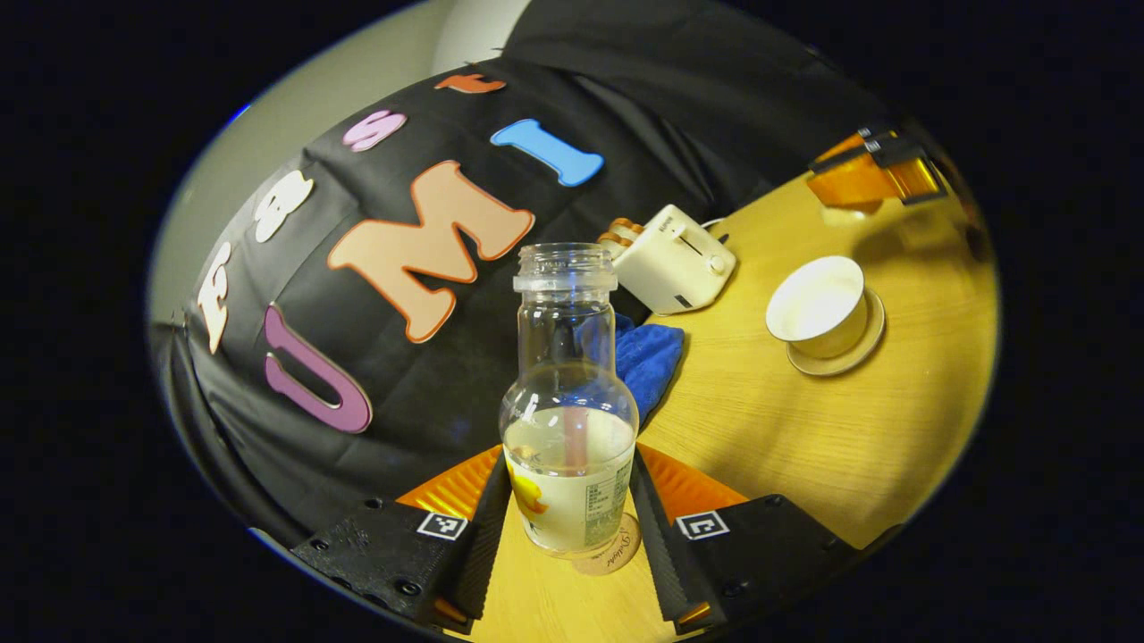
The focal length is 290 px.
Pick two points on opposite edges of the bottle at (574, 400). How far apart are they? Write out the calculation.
Actual size ≈ 5.2 cm
Edge pixels: (502, 400), (634, 400)
Size in pixels = 634 - 502 = 132 px
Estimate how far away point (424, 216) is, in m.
0.480
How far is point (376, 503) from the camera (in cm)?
6.1
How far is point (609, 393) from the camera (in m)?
0.103
